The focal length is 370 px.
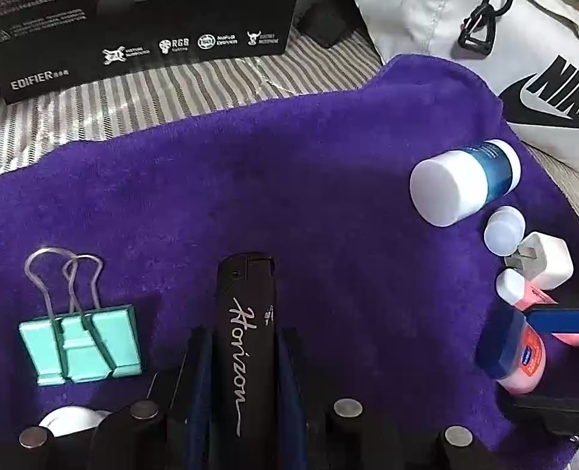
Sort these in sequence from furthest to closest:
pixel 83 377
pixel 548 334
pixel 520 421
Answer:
pixel 548 334 → pixel 520 421 → pixel 83 377

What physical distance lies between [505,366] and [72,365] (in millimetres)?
177

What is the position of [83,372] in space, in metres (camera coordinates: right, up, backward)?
(-0.072, -0.049, -0.109)

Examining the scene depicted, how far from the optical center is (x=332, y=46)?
0.936 ft

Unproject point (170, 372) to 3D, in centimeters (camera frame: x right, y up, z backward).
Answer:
(-3.2, -3.8, -9.1)

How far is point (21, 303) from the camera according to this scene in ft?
0.380

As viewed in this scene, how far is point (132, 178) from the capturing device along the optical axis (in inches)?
5.55

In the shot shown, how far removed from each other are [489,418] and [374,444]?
114 mm

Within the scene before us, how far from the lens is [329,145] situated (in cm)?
18.7

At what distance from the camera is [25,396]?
0.100 metres

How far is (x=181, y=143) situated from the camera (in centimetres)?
14.7

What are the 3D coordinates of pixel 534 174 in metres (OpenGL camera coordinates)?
(0.165, 0.041, -0.204)

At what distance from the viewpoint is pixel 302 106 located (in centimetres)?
17.0

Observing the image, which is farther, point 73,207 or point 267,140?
point 267,140

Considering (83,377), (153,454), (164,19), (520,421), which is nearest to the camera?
(153,454)

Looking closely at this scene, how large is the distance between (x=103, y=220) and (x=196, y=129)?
55 mm

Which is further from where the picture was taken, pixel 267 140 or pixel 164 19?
pixel 164 19

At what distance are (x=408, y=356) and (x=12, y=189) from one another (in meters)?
0.179

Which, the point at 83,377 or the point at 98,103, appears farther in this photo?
the point at 98,103

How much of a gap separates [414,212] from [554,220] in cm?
10.8

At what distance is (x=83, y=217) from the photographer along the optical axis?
5.28 inches

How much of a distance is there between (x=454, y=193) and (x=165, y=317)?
14.3 centimetres

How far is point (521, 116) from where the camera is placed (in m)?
0.242
